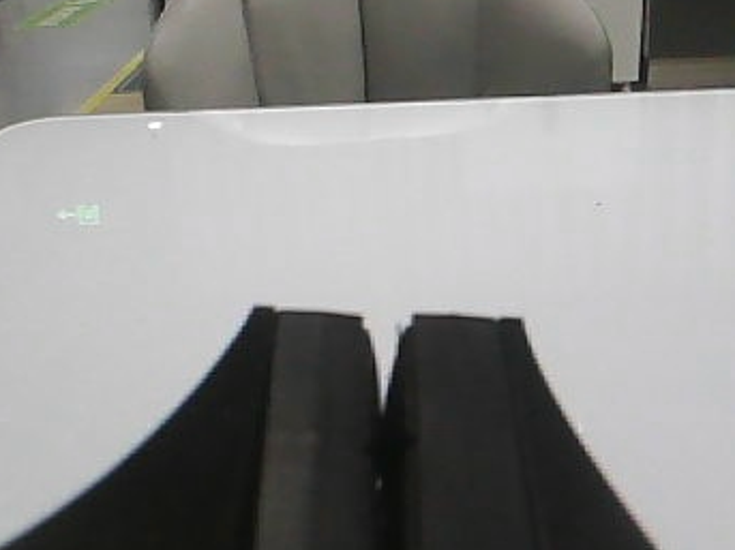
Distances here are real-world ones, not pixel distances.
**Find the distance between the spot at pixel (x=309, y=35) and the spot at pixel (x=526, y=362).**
107.7 centimeters

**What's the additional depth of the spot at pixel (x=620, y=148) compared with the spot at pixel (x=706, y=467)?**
34.0 centimeters

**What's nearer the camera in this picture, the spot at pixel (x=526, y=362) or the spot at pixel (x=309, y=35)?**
The spot at pixel (x=526, y=362)

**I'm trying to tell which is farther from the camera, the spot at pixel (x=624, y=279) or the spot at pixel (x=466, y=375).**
The spot at pixel (x=624, y=279)

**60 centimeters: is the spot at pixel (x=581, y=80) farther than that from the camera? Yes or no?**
Yes

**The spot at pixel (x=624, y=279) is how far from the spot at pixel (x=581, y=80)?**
53.7 centimeters

